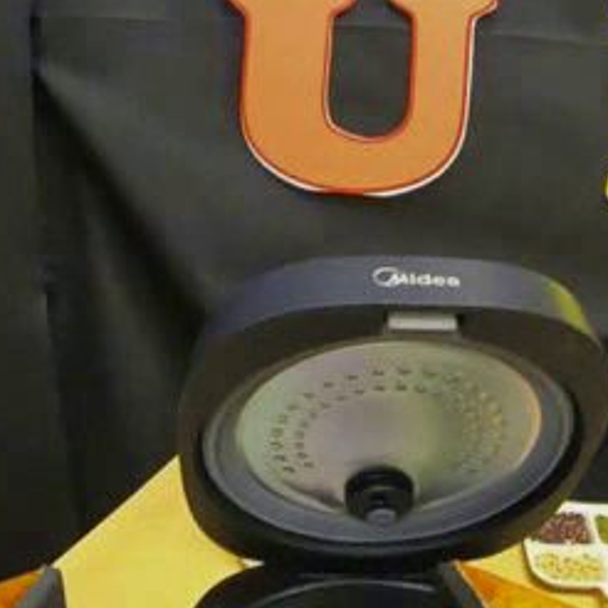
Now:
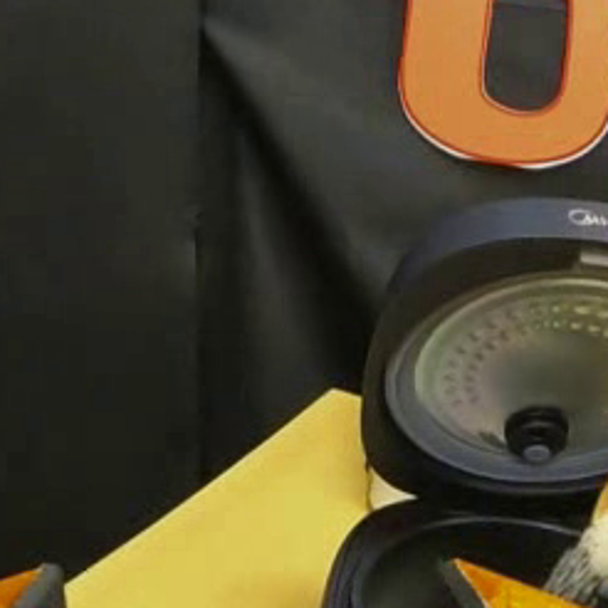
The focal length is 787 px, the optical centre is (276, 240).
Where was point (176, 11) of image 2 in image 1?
[8, 55]
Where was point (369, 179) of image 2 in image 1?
[216, 218]
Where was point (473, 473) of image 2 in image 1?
[318, 537]
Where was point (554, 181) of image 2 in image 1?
[404, 210]
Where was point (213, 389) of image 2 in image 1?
[81, 442]
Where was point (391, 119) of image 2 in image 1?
[235, 155]
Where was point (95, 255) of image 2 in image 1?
out of view
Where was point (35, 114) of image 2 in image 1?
out of view
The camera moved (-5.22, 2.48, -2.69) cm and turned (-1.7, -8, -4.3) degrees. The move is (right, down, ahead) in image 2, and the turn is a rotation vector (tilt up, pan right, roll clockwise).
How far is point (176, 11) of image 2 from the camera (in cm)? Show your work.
In image 1: (8, 55)
Lens distortion: too large to triangulate
Estimated depth ≈ 97.4 cm
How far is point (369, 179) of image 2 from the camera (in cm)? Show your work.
In image 1: (216, 218)
Lens distortion: too large to triangulate
Estimated depth ≈ 98.0 cm
